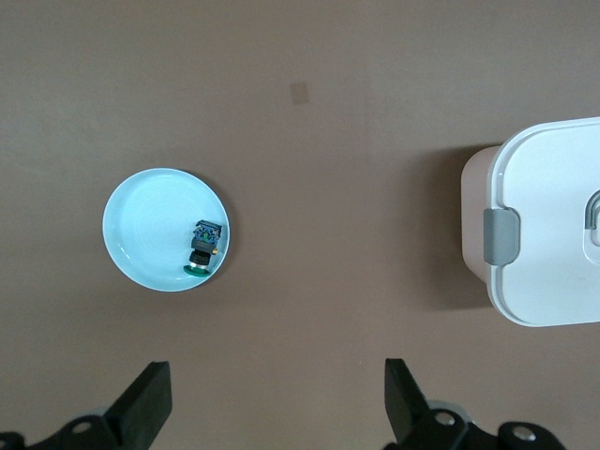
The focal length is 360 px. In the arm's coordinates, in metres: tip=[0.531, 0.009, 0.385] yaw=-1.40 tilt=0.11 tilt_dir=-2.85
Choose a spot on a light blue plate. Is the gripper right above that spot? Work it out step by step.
Light blue plate: pixel (153, 211)
Going straight down, the gripper lands at: (292, 218)
Gap right in the picture ≈ -0.206 m
Gap up in the picture ≈ 0.017 m
Picture right, in the arm's axes = (cos(yaw), sin(yaw)) = (cos(-1.40), sin(-1.40)) = (0.170, -0.985)
Picture up, in the arm's axes = (-sin(yaw), cos(yaw)) = (0.985, 0.170)
Move = gap right × picture right + gap up × picture up = -0.206 × (0.170, -0.985) + 0.017 × (0.985, 0.170) = (-0.018, 0.206) m
Goal = tip + move = (0.531, 0.009) + (-0.018, 0.206) = (0.513, 0.215) m
Distance to move = √((-0.018)² + 0.206²) = 0.207 m
Lined up (within 0.02 m)? 0.207 ≥ 0.02, so no
